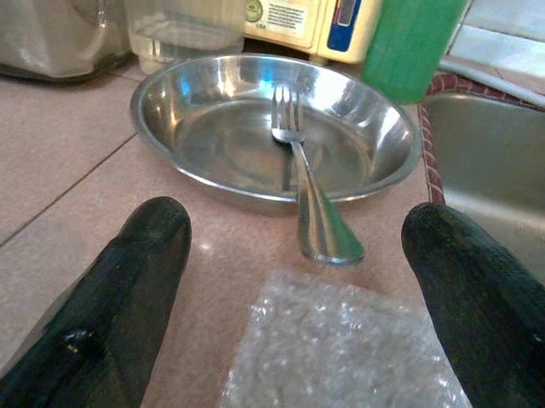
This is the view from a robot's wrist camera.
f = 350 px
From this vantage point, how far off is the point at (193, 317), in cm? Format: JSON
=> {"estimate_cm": 12}
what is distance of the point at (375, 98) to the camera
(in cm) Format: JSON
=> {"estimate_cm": 22}
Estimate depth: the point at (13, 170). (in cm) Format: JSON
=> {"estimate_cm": 17}
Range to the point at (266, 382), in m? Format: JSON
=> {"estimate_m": 0.10}
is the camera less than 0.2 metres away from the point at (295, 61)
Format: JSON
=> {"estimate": false}
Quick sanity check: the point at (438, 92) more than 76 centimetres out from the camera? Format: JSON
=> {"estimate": false}
